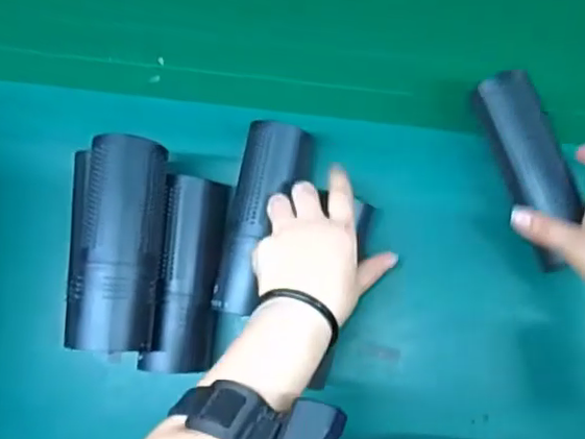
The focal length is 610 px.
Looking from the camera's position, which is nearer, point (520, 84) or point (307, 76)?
point (520, 84)

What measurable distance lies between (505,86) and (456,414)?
28.5 cm

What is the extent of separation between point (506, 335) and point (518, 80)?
0.739 feet

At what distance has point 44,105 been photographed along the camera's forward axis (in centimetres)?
62.9

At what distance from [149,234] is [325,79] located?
30.1cm

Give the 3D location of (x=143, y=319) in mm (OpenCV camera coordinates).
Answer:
(-108, 79, 493)

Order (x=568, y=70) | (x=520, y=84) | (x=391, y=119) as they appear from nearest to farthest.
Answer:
(x=520, y=84), (x=568, y=70), (x=391, y=119)

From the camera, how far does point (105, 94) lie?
641 mm

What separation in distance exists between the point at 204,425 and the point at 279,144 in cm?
25.1

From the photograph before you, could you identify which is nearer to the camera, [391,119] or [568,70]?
[568,70]

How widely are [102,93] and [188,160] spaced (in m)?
0.094

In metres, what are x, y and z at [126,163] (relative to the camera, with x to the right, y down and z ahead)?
(-0.119, -0.040, 0.508)

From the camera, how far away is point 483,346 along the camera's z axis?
52.3 cm

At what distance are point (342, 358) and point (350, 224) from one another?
131mm

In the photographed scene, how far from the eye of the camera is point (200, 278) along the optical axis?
53.9 cm

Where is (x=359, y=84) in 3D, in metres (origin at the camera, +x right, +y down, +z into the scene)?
(0.081, -0.151, 0.709)

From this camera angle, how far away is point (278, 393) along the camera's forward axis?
38.7cm

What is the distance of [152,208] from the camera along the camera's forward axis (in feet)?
1.693

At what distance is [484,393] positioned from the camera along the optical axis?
1.685ft

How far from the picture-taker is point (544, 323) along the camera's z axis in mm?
527

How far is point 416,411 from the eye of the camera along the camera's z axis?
0.512 metres

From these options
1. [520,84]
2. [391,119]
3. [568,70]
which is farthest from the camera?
[391,119]
